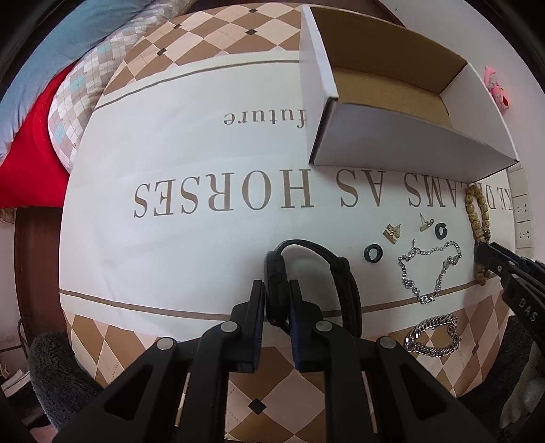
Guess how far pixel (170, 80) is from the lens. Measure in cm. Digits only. 15.8
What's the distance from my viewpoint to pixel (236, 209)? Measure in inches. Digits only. 5.6
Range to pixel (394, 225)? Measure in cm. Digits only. 13.7
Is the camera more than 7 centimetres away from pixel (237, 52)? yes
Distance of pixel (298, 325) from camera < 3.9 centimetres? no
